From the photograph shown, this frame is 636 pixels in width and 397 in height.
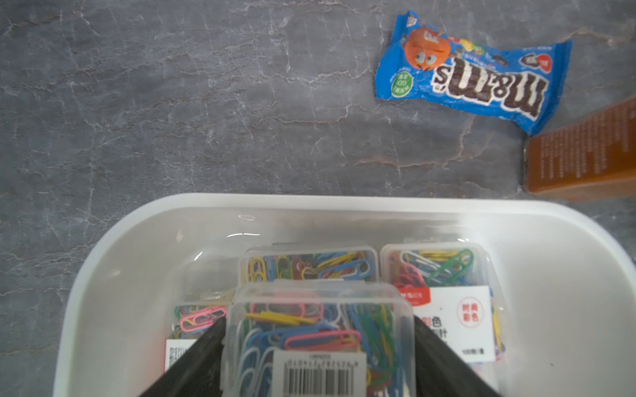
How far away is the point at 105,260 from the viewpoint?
0.301ft

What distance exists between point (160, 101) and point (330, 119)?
12.8 centimetres

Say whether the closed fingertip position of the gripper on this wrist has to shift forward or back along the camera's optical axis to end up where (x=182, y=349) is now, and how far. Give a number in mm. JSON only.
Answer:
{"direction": "forward", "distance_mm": 27}

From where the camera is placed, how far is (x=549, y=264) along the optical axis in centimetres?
11.9

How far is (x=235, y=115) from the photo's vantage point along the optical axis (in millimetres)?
166

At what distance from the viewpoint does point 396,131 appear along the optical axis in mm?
169

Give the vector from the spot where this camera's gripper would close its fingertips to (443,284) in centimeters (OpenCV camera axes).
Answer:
(6.1, -1.3, 1.2)

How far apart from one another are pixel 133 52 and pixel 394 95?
20.1 cm

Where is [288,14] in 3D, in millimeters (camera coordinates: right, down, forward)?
(-22, -139, 176)

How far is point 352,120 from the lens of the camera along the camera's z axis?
0.553 feet

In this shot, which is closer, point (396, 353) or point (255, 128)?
point (396, 353)

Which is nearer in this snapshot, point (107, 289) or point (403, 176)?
point (107, 289)

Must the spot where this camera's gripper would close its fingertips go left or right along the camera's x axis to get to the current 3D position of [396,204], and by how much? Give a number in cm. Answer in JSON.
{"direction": "right", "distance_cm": 3.5}

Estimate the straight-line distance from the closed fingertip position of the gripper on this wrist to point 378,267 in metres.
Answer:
0.039

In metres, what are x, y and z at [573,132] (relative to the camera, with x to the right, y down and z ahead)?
(0.159, -0.039, 0.136)

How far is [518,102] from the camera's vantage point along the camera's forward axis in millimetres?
154

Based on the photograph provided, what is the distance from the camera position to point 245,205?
9.5cm

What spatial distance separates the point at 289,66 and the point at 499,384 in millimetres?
258

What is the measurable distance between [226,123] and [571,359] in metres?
0.247

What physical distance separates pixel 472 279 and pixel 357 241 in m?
0.057

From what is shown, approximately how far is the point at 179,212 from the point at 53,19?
21.2 centimetres

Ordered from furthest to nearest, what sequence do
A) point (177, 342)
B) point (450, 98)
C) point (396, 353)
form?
1. point (450, 98)
2. point (177, 342)
3. point (396, 353)

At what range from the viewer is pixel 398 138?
16.8 cm

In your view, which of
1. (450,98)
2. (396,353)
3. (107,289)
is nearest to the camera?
(396,353)

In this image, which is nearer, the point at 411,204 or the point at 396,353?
the point at 396,353

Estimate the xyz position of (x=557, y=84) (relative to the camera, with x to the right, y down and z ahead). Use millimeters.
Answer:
(174, -78, 159)

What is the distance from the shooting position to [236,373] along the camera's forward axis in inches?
2.63
